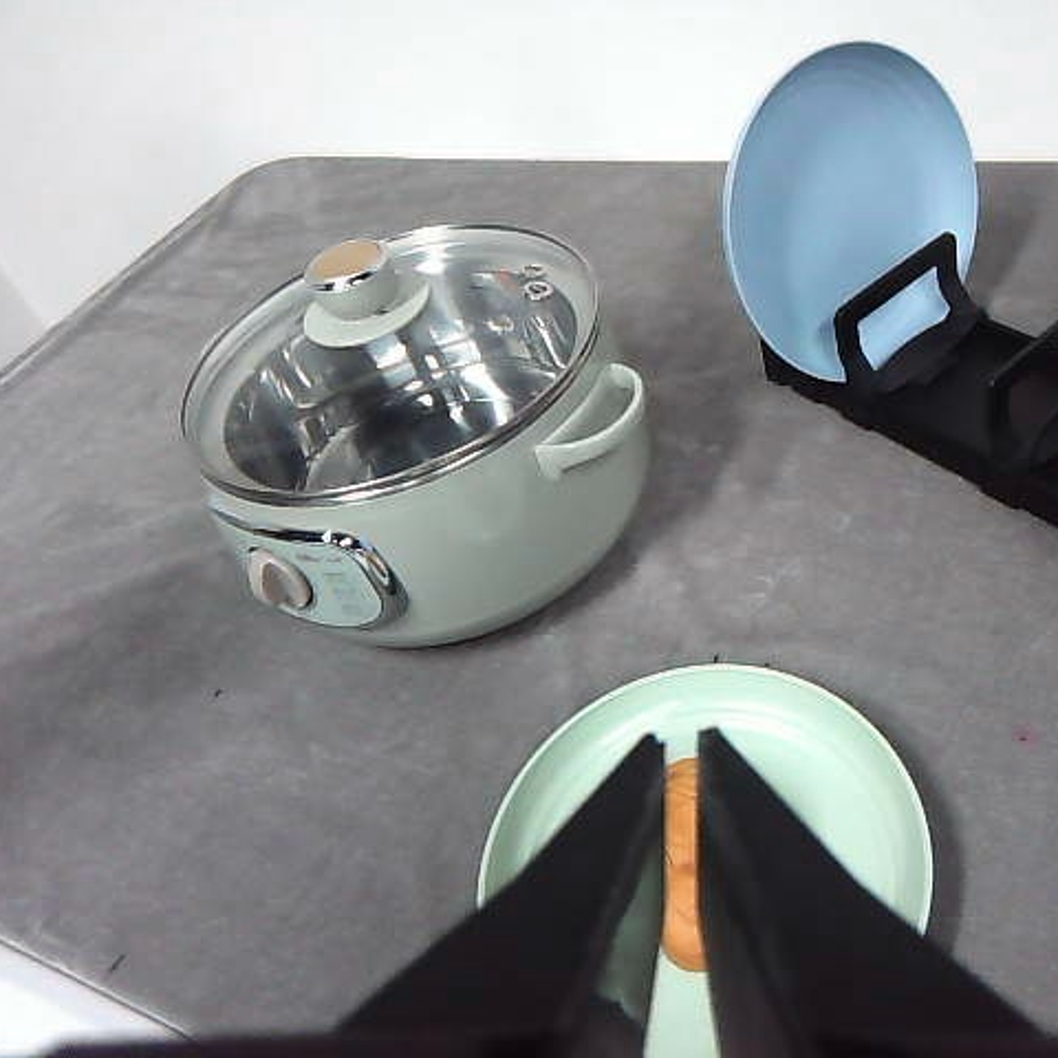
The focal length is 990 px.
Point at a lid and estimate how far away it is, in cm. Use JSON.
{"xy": [422, 303], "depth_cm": 52.8}
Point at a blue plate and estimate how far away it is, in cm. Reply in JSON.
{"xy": [851, 170], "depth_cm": 63.2}
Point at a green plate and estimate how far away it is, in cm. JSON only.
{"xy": [814, 748], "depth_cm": 48.0}
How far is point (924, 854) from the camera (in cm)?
42.5
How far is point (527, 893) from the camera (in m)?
0.085
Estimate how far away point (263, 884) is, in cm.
49.8
